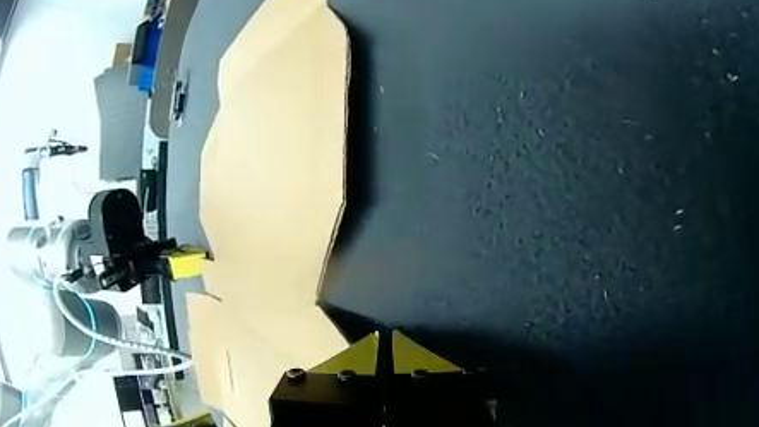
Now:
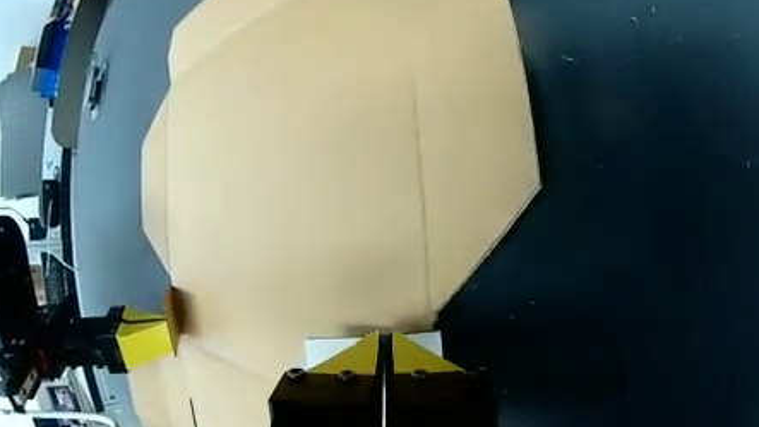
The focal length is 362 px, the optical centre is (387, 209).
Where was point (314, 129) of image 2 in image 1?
[279, 169]
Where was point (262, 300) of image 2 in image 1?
[258, 295]
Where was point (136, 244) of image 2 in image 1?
[199, 237]
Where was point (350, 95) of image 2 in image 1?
[295, 145]
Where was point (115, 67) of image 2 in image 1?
[191, 84]
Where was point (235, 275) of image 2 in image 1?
[246, 273]
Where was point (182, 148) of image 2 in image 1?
[222, 167]
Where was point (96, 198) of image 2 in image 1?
[178, 193]
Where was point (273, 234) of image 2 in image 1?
[262, 246]
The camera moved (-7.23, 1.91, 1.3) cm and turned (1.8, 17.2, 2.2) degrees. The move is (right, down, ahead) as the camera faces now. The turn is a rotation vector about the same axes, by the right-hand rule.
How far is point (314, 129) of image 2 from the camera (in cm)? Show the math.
Same point in image 1: (279, 169)
Lens distortion: small
Without the rotation = (279, 169) rotated by (-1.8, -17.2, -2.2) degrees = (144, 182)
Disparity in x = 144 - 314 = -170 px
Pixels from centre = 144 - 387 = -243 px
Depth = (focal length * move right - pixels from centre * move ahead) / disparity = (362 * (-7.23) - (-243) * 1.3) / (-170) = (-2617.26 - (-315.9)) / (-170) = -2301.36 / (-170) = 13.5 cm
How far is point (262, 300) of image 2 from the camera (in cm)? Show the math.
Same point in image 1: (258, 295)
Lens distortion: too large to triangulate
Estimated depth ≈ 15.2 cm
